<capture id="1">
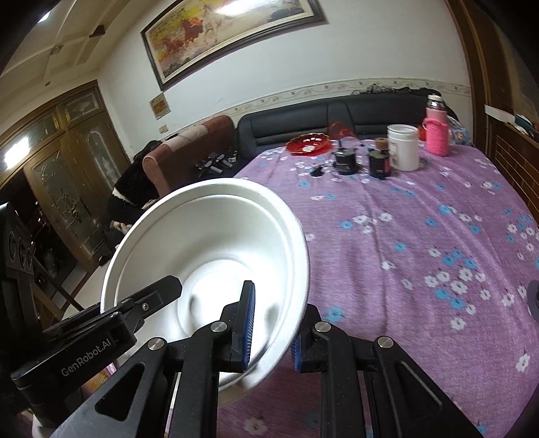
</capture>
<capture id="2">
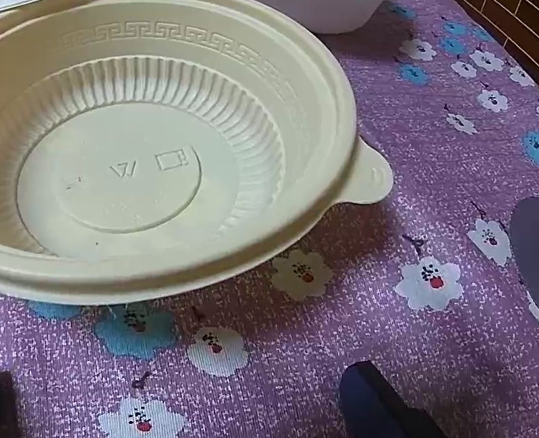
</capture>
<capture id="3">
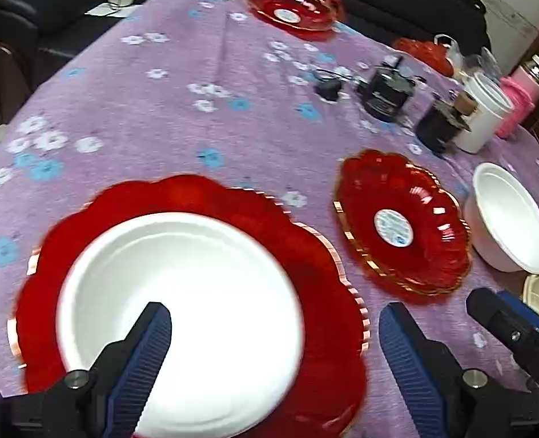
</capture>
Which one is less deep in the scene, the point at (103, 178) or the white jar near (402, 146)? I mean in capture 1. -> The white jar near (402, 146)
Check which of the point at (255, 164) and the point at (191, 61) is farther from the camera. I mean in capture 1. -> The point at (191, 61)
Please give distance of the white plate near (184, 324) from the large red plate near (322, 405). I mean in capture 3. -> 9.4 centimetres
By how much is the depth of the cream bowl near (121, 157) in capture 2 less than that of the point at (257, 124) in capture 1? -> 143.8 centimetres
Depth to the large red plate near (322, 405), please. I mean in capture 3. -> 17.6 centimetres
